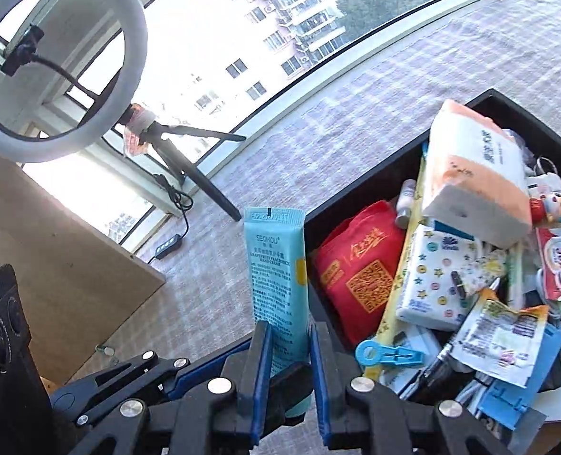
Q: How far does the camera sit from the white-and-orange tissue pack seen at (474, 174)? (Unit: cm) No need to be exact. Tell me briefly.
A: 16 cm.
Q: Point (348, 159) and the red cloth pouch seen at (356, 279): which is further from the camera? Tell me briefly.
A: That would be point (348, 159).
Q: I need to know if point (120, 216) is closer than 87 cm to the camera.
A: yes
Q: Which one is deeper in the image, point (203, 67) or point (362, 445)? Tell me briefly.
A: Point (203, 67) sits farther back.
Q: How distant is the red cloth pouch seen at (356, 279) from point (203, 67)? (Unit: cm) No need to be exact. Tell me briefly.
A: Around 40 cm.
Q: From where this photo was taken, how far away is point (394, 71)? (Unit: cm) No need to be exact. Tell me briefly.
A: About 41 cm.
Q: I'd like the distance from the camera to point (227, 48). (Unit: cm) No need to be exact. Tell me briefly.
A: Around 41 cm.
